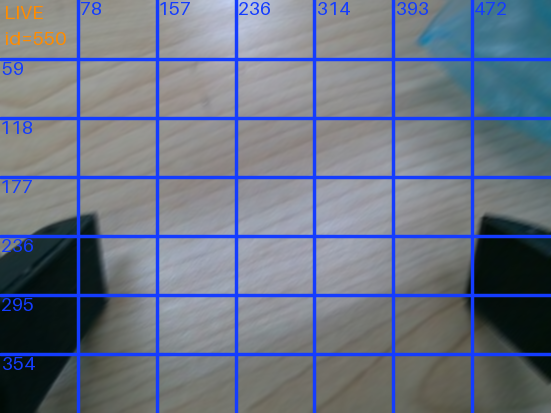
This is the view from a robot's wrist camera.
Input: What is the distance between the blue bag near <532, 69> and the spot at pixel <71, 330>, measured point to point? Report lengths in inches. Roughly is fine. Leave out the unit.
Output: 7
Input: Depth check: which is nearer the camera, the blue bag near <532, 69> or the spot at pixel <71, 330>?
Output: spot at pixel <71, 330>
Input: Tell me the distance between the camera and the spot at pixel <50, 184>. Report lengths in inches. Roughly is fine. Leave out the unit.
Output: 6
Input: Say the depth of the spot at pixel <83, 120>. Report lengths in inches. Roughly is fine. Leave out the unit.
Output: 6
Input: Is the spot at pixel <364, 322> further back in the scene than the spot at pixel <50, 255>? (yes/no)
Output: yes
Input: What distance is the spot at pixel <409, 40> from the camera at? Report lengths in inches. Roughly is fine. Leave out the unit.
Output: 7
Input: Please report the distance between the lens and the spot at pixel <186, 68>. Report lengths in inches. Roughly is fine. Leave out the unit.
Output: 7
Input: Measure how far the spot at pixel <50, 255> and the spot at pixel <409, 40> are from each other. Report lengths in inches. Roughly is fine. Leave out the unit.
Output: 7
